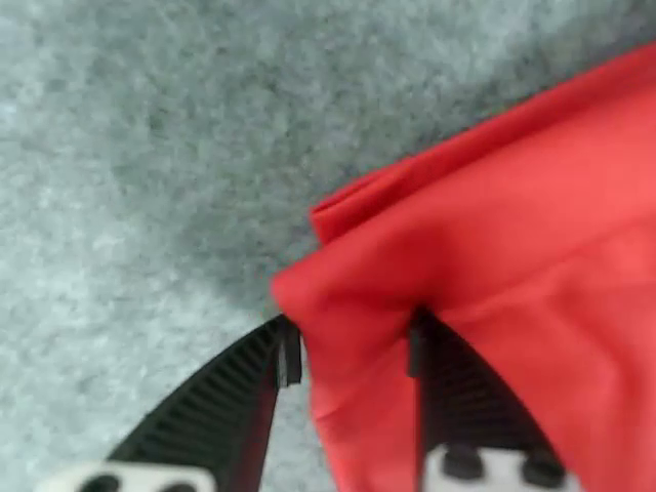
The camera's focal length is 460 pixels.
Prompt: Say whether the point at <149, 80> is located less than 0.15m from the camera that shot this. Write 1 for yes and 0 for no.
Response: 1

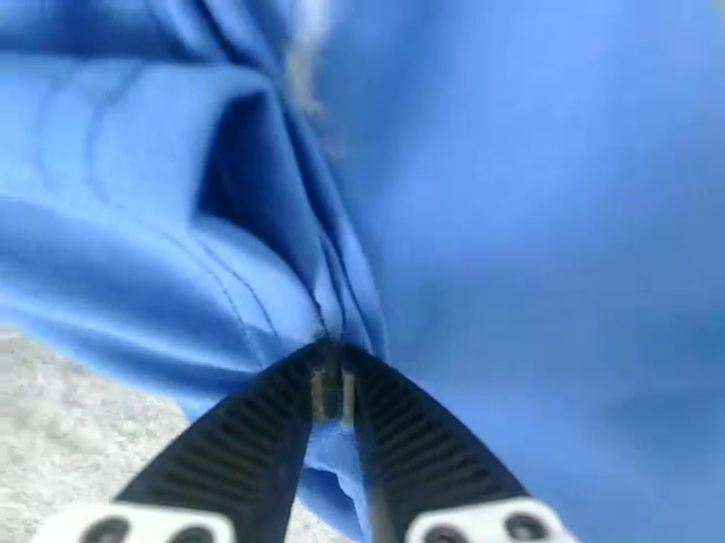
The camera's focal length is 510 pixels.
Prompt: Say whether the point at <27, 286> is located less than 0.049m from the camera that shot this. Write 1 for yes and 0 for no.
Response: 0

